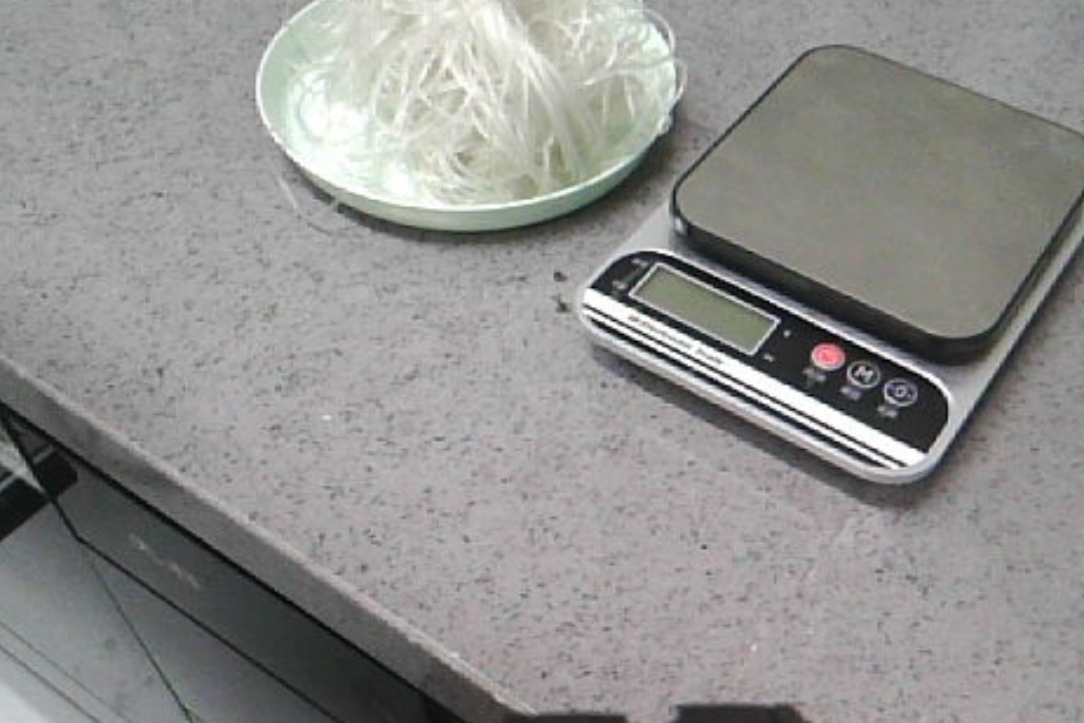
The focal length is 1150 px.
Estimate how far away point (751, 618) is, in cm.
37.7
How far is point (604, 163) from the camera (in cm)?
48.3
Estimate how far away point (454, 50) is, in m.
0.454
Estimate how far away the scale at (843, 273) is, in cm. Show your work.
True size ≈ 14.1 cm
Opposite edges: (706, 153), (1010, 348)
Apparent size = √((1010 − 706)² + (348 − 153)²) = 361 px
Distance from the camera = focal length × true size ÷ apparent size = 1150 × 14.1 ÷ 361 = 44.9 cm
